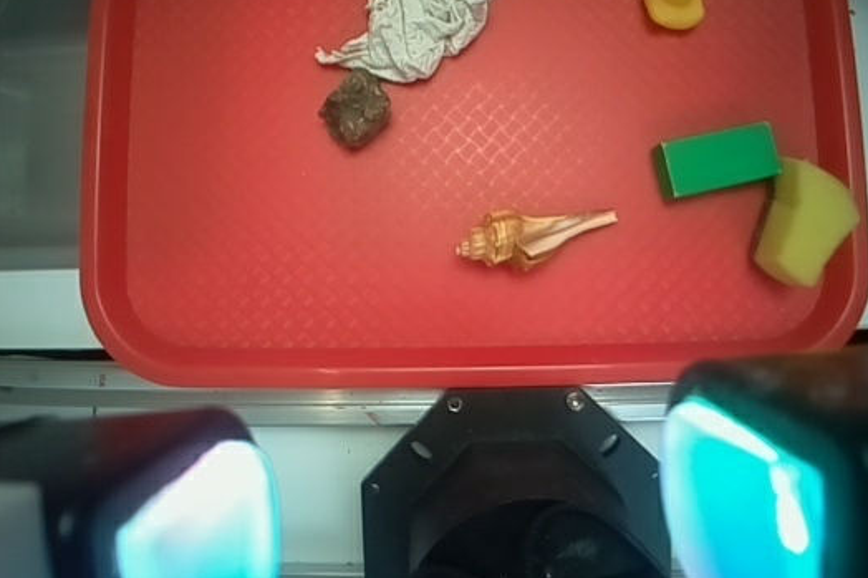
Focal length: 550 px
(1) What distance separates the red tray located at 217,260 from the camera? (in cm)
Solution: 27.6
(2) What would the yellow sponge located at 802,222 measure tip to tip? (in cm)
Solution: 6.2
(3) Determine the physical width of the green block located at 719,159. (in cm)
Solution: 2.9
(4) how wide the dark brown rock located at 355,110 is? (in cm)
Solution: 3.6
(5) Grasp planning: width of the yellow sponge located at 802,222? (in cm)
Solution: 4.2
